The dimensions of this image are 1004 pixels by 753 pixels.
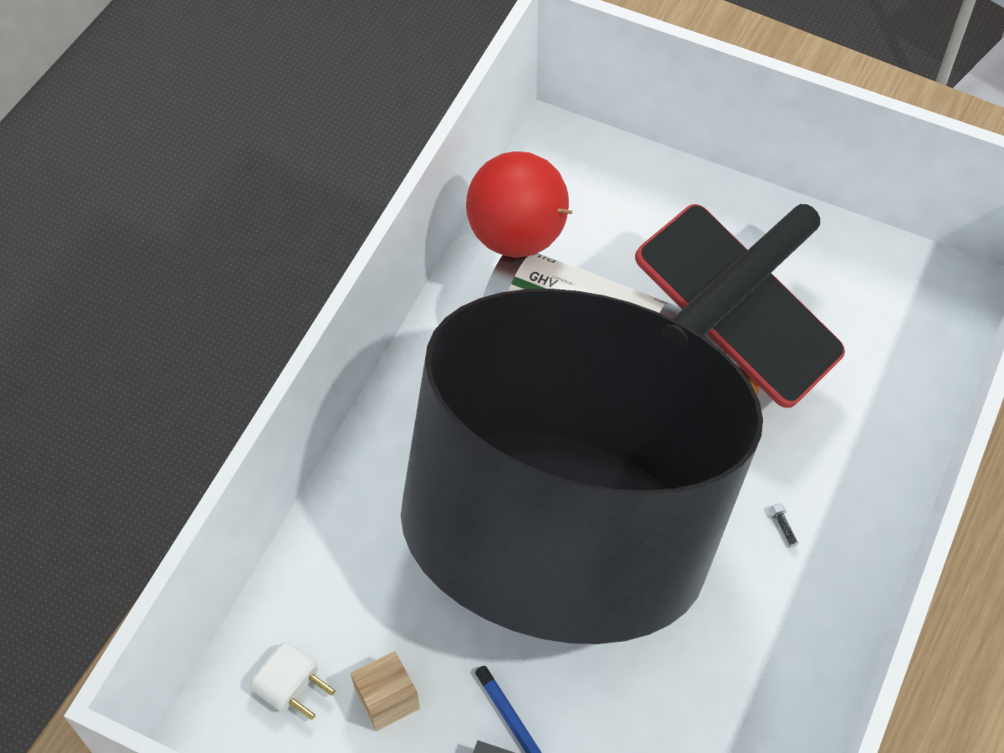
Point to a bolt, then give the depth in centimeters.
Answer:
[783,522], 101.1 centimeters

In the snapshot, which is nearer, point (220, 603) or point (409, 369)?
point (220, 603)

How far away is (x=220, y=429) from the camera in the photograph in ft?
6.89

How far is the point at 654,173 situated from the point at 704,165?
3.8 cm

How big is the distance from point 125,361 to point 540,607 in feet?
4.59

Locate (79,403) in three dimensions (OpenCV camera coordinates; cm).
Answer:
(-57.7, 3.7, 212.1)

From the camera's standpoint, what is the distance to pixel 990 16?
247.5cm

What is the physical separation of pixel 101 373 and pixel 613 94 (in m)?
1.19

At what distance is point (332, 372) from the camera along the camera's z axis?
3.284ft

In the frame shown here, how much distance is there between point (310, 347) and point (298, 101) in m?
1.51

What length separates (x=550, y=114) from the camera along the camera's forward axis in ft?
3.93

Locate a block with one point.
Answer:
(385, 690)

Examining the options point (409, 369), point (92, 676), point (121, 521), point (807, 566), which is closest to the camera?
point (92, 676)

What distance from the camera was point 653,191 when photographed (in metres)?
1.16

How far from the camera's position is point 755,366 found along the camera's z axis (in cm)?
101.0

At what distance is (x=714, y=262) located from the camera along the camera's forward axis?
1.04 m

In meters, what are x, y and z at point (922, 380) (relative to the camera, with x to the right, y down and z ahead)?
(0.290, 0.003, 1.073)

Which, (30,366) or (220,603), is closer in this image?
(220,603)

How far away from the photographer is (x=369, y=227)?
2.27 meters
